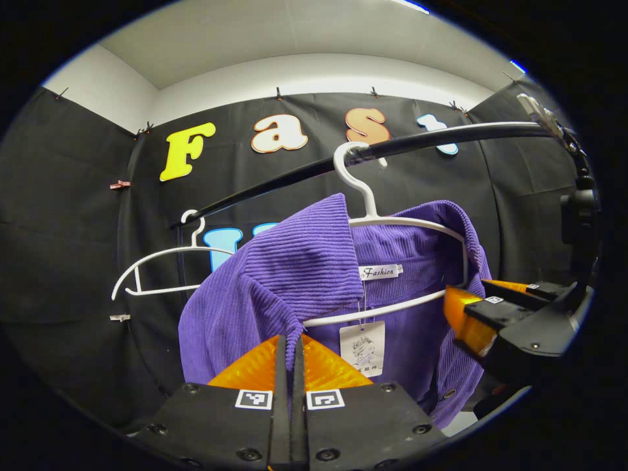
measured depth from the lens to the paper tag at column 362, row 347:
193 mm
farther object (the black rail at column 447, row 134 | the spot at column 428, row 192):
The spot at column 428, row 192
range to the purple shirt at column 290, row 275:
149 mm
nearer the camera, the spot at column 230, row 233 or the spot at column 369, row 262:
The spot at column 369, row 262
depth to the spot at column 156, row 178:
740 mm
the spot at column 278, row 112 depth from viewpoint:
807 mm
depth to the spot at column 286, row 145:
779 mm
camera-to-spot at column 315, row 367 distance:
94 mm
